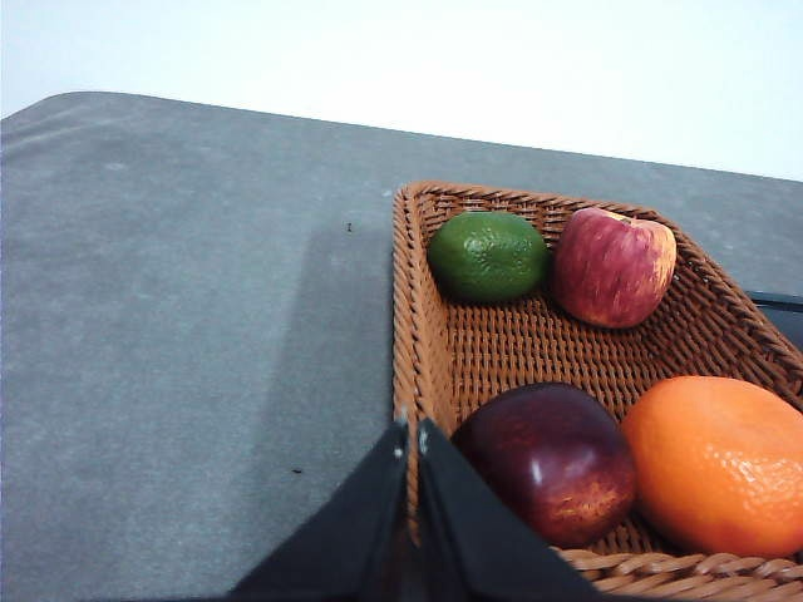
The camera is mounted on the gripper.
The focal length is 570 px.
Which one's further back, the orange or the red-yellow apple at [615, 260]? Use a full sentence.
From the camera's viewpoint, the farther of the orange and the red-yellow apple at [615, 260] is the red-yellow apple.

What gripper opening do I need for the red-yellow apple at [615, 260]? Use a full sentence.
The real-world width of the red-yellow apple at [615, 260] is close to 6.8 cm.

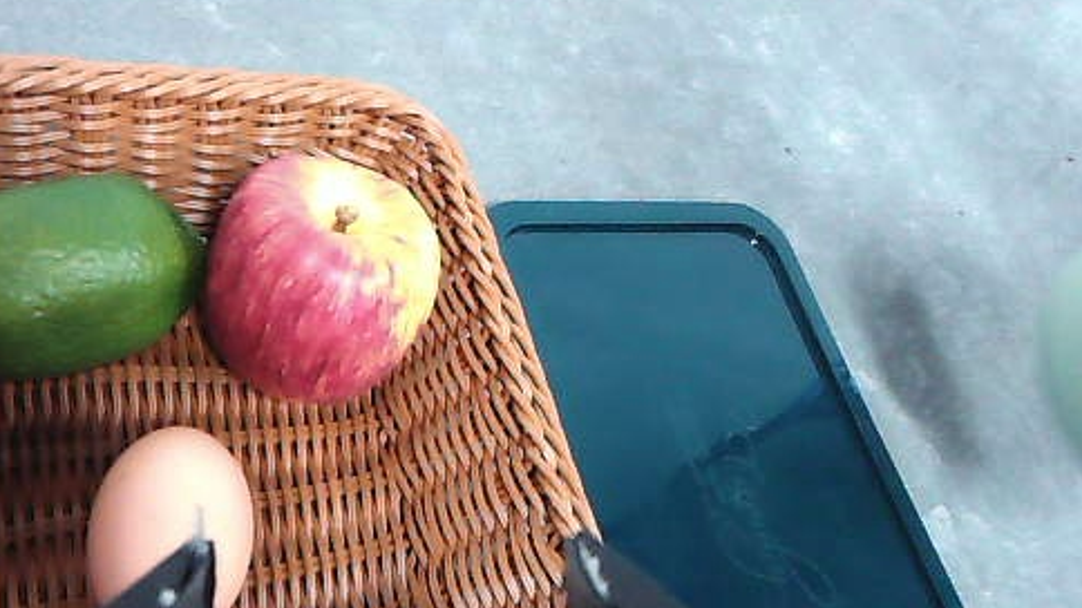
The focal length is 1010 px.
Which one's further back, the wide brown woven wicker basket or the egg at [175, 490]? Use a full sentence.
From the camera's viewpoint, the farther of the wide brown woven wicker basket and the egg at [175, 490] is the wide brown woven wicker basket.

